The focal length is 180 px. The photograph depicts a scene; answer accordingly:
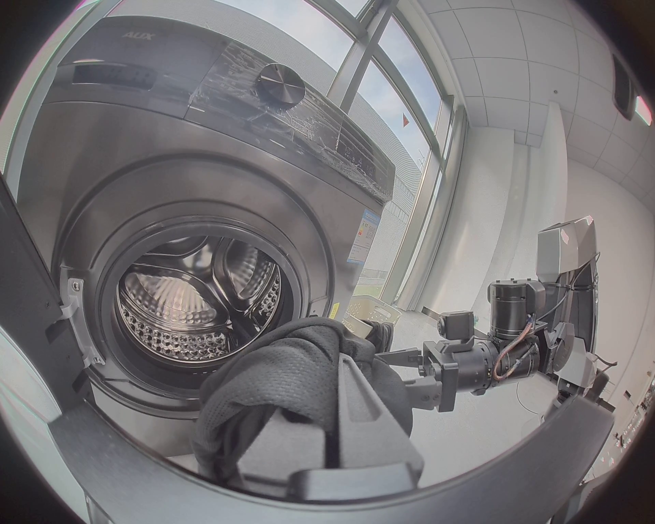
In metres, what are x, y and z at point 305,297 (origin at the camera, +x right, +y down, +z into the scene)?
(-0.042, 0.068, 0.330)

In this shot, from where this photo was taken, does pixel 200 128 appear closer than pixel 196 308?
Yes

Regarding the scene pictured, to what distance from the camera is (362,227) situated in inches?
13.84

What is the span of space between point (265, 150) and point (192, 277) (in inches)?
17.04

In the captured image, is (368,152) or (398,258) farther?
(398,258)

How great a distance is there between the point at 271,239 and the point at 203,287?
37.5cm

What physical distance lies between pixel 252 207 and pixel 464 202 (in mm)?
2486

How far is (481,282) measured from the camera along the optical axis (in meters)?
1.693

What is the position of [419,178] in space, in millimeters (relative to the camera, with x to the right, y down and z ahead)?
(1058, -958, 1789)

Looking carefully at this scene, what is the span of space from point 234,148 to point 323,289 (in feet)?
0.917

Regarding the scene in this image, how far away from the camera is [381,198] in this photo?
0.348 m

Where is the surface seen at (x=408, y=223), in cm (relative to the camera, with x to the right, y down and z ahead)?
(92.8, -43.9, 191.2)

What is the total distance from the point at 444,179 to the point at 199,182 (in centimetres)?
248.4

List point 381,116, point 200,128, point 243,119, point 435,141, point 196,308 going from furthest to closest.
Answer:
point 435,141
point 381,116
point 196,308
point 243,119
point 200,128

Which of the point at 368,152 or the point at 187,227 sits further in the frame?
the point at 368,152

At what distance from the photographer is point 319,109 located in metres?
0.201

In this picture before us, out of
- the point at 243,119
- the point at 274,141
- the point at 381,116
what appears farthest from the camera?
the point at 381,116

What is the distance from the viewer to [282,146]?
191 millimetres

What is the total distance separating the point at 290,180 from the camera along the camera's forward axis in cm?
21.9

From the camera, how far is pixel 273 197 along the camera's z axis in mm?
220

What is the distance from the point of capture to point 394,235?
182.8 cm

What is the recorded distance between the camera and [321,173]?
24.2cm

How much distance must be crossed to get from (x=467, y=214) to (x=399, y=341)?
1.723m
